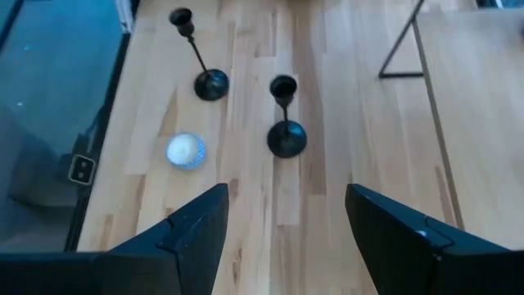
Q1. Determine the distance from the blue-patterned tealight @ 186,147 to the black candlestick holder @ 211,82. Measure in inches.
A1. About 5.3 inches, straight-line.

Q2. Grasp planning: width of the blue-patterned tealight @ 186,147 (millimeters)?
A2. Just about 64 millimeters.

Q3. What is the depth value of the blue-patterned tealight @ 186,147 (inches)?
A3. The depth is 17.5 inches.

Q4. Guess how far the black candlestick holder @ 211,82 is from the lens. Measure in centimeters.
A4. It's about 49.4 centimeters away.

